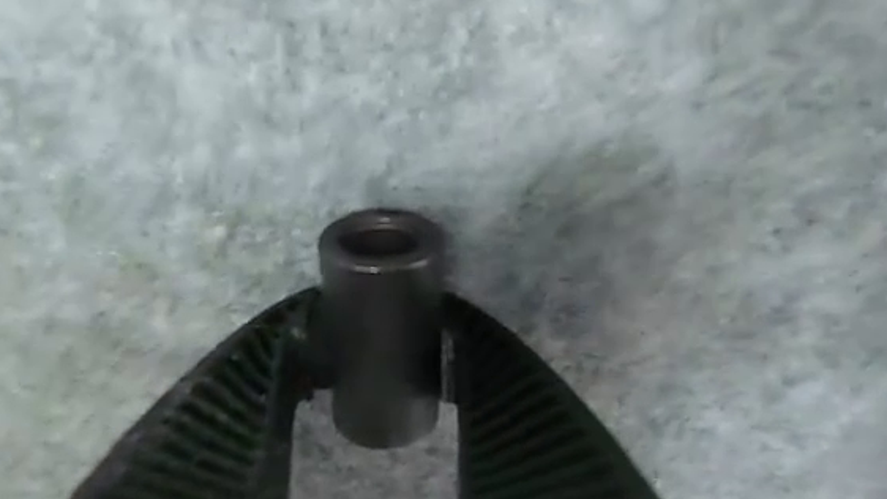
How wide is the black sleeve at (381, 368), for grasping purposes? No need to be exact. Roughly 2 centimetres.
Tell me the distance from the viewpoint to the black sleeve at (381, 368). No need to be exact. Roughly 11 centimetres from the viewpoint.
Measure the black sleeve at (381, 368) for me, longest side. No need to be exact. I'd guess 4 centimetres.
